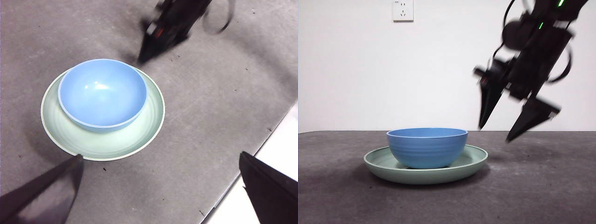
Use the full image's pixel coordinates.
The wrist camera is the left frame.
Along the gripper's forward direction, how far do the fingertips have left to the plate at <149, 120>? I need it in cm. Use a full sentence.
The plate at <149, 120> lies ahead of the gripper tips, along the gripper axis, by 24.0cm.

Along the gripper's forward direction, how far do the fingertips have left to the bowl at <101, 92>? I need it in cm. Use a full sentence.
The bowl at <101, 92> lies ahead of the gripper tips, along the gripper axis, by 27.6cm.

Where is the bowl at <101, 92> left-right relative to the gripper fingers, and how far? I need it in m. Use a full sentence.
For the fingers to line up with the bowl at <101, 92>, the hand should shift 0.108m left.

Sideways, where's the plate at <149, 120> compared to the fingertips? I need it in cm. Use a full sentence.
For the fingers to line up with the plate at <149, 120>, the hand should shift 2.3cm left.

